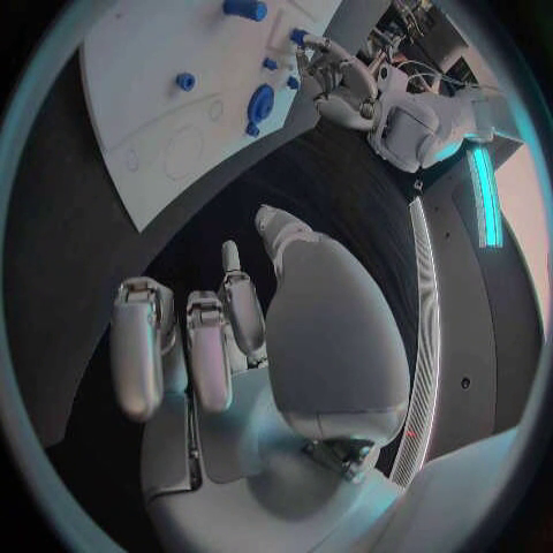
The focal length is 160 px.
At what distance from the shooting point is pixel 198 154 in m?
0.18

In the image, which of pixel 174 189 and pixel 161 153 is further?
pixel 174 189

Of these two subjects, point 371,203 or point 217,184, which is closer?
point 217,184

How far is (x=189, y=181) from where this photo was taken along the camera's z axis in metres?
0.20

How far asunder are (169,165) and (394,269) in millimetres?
1773

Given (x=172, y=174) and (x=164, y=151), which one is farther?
(x=172, y=174)

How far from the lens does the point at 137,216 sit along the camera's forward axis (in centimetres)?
14.4

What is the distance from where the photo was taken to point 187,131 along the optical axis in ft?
0.45

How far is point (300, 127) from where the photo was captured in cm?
47.0

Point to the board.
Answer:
(174, 104)

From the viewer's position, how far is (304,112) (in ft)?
1.31

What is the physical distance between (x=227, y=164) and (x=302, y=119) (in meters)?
0.35

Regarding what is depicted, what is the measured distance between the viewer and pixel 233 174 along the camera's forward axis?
1.061ft

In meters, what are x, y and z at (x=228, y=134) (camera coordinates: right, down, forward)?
(-0.072, -0.186, 0.207)

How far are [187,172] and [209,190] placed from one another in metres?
0.10

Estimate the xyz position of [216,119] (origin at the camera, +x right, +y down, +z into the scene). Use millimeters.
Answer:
(-77, -172, 161)

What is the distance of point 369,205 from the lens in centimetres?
130.4

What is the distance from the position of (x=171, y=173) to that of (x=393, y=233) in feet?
6.35
